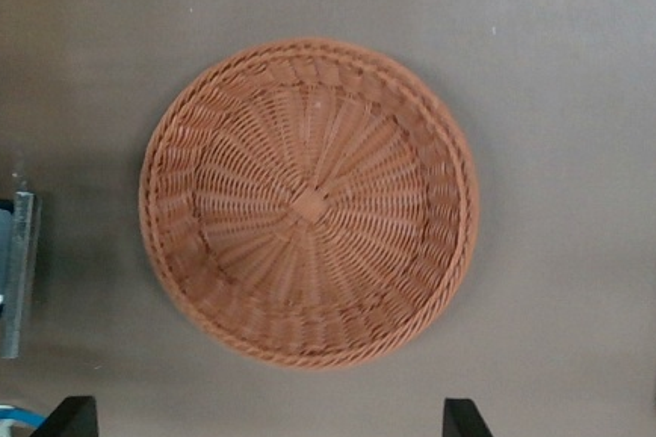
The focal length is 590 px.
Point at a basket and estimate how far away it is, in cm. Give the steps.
Position in the image: (309, 192)
Opposite edges: (141, 186), (477, 220)
Size in the image = √((477 − 141)² + (220 − 186)²) = 338 px
Physical size ≈ 28.9 cm
Distance from the camera = focal length × physical size / size in the image = 590 × 28.9 / 338 = 50.4 cm
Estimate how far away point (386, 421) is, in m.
0.612
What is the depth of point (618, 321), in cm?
56.5
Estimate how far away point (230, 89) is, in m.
0.500
